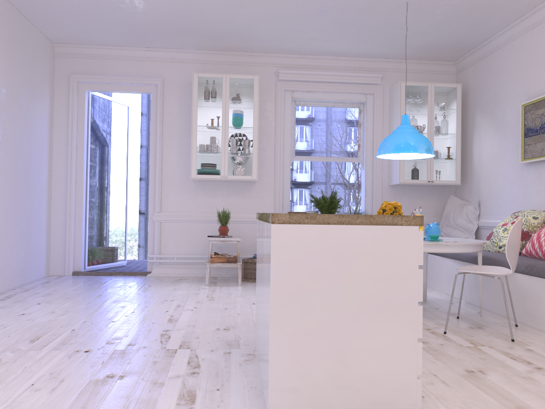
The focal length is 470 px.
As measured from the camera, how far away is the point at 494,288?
4151 mm

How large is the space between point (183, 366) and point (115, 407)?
584 mm

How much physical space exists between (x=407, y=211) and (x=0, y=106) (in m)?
4.96

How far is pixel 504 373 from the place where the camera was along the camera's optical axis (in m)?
2.54

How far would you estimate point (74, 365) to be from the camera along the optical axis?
2562mm

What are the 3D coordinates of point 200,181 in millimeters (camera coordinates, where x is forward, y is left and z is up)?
(6168, 936, 303)

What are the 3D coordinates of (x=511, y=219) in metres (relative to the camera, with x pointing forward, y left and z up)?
(4.62, -2.34, -0.14)

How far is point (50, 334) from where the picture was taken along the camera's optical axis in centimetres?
317

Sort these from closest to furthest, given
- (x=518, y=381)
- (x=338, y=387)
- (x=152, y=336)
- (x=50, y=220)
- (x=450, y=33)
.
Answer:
(x=338, y=387)
(x=518, y=381)
(x=152, y=336)
(x=450, y=33)
(x=50, y=220)

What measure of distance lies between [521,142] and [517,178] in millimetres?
404

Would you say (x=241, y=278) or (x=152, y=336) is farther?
(x=241, y=278)

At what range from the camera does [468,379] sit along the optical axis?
2.44 meters

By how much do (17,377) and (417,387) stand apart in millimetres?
1926

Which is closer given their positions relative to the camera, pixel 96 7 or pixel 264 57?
pixel 96 7

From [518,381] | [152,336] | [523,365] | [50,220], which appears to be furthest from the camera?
[50,220]

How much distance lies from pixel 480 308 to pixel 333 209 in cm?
216

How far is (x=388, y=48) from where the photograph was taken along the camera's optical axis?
234 inches

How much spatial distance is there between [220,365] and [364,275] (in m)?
1.08

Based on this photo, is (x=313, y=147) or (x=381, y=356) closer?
(x=381, y=356)

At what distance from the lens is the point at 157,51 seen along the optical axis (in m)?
6.10

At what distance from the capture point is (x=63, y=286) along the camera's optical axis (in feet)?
16.9

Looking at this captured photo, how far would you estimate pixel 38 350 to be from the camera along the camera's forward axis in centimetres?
281

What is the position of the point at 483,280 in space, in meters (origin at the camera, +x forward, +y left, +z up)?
(4.34, -1.94, -0.70)
